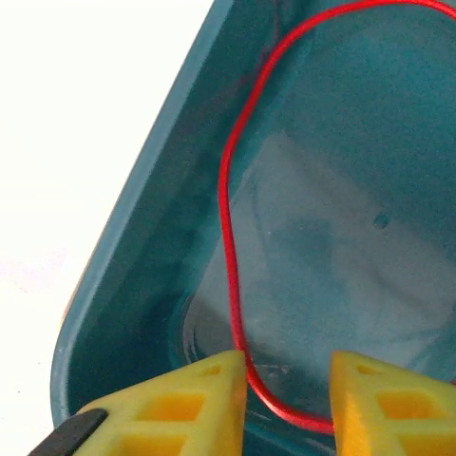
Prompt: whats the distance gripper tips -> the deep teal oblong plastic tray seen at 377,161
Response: 10.9cm.

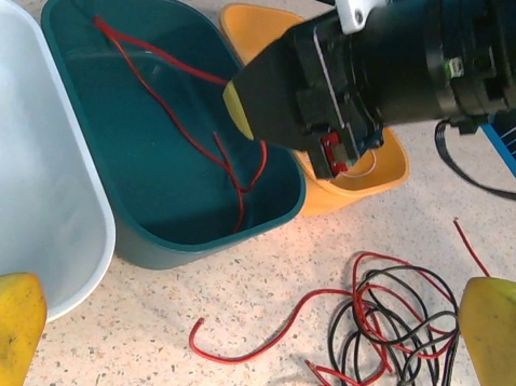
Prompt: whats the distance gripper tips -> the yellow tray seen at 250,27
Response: 43.0cm.

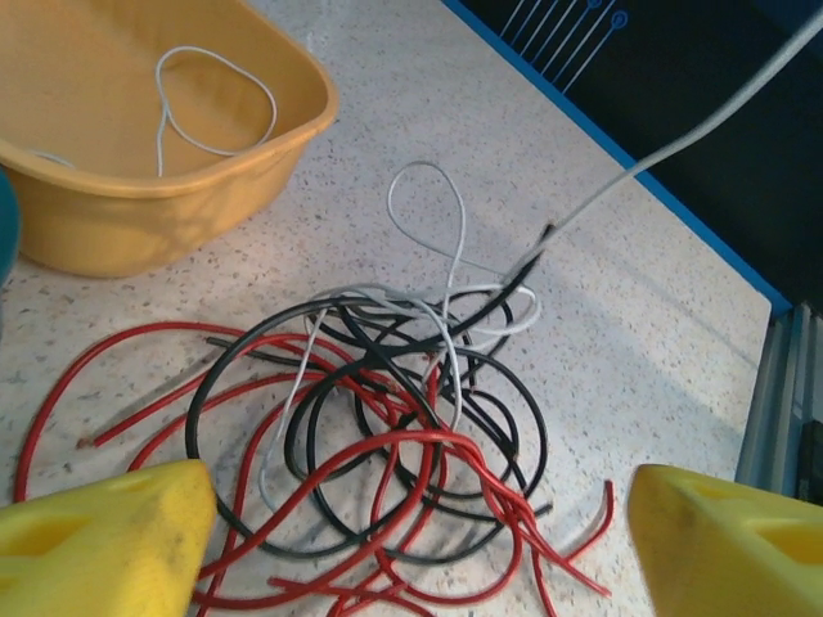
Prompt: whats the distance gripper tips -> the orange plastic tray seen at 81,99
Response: 26.8cm.

